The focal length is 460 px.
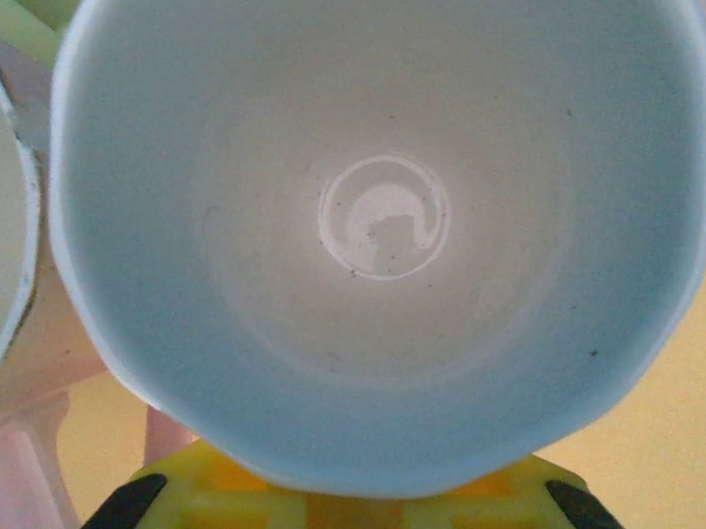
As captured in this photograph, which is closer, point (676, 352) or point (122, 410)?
point (676, 352)

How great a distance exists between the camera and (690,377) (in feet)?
0.523

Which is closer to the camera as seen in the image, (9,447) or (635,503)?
(9,447)

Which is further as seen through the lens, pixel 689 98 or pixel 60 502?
pixel 60 502

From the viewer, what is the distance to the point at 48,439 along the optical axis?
0.085 m

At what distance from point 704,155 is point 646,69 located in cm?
1.3

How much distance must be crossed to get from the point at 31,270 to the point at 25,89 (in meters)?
0.030

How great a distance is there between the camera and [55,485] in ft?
0.273

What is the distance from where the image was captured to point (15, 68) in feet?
0.243

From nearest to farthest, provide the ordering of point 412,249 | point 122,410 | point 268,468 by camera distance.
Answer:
point 268,468
point 412,249
point 122,410

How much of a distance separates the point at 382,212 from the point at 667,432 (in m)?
0.127

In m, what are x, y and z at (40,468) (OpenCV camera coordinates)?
(-0.058, 0.038, 0.082)

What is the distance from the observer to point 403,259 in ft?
0.464

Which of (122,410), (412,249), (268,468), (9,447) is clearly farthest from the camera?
(122,410)

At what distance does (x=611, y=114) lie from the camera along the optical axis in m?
0.064

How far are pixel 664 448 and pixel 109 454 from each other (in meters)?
0.211

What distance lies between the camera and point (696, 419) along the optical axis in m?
0.159

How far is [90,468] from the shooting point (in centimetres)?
18.5

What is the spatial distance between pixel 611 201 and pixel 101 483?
209 mm

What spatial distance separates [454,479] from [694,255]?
38 millimetres

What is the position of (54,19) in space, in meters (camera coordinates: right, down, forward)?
(-0.105, -0.086, 0.157)

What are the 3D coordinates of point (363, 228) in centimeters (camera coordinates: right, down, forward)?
(0.3, -1.1, 14.4)

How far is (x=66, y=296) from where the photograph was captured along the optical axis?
0.073 m
